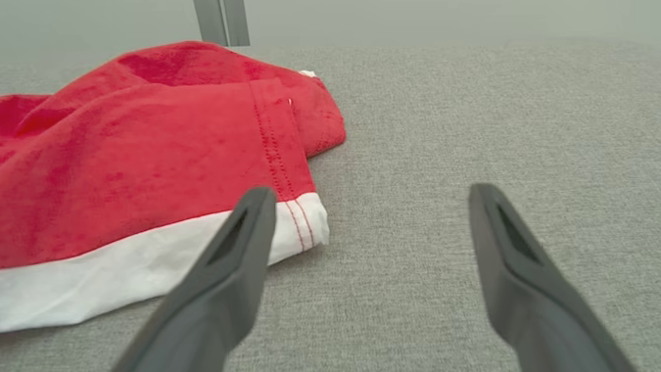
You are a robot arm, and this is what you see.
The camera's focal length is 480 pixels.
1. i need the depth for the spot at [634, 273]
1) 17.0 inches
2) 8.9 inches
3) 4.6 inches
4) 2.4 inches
2
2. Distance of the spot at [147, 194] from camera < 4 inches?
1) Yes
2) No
2
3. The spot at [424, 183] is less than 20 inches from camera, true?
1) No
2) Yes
2
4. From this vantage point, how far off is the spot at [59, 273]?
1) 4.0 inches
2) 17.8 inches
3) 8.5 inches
3
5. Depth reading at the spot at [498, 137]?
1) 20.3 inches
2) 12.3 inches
2
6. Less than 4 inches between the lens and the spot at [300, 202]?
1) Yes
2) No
2
